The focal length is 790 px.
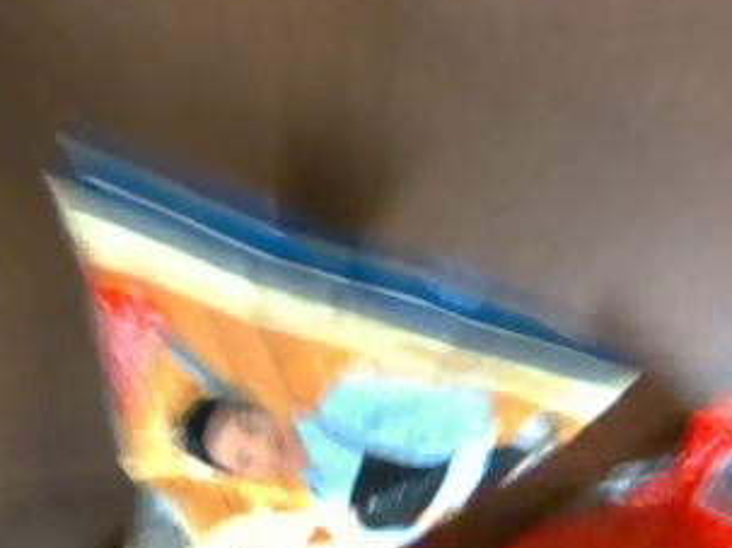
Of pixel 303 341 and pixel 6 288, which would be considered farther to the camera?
pixel 6 288

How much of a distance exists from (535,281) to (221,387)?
127 millimetres

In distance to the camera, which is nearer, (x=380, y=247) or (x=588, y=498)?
(x=380, y=247)

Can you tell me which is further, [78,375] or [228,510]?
[78,375]

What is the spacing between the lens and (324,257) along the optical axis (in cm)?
16.9

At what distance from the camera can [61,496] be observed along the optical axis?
246 mm

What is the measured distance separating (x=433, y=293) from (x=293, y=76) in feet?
0.29

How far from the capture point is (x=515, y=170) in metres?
0.24

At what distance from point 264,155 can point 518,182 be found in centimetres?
7.7

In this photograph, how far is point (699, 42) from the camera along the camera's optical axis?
0.24m

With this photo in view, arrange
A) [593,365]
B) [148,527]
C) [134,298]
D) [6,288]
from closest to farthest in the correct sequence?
[134,298] → [593,365] → [6,288] → [148,527]

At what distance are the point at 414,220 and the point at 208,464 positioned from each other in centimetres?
11.2

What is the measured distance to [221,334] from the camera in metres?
0.16

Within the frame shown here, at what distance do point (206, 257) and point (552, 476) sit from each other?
0.16m

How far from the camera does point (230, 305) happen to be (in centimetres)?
15.7

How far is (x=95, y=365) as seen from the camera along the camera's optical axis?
0.784 feet

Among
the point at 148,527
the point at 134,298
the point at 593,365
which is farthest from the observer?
the point at 148,527

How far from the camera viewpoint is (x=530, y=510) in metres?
0.27

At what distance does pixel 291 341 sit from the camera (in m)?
0.16

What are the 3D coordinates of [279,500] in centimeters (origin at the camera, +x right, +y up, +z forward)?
(-1.8, -4.7, 15.8)

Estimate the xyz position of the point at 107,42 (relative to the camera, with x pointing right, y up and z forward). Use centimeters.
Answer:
(-7.3, 6.5, 22.1)

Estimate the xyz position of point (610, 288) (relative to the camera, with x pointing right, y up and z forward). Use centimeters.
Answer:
(7.7, -0.5, 25.3)

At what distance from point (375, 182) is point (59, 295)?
0.333 ft
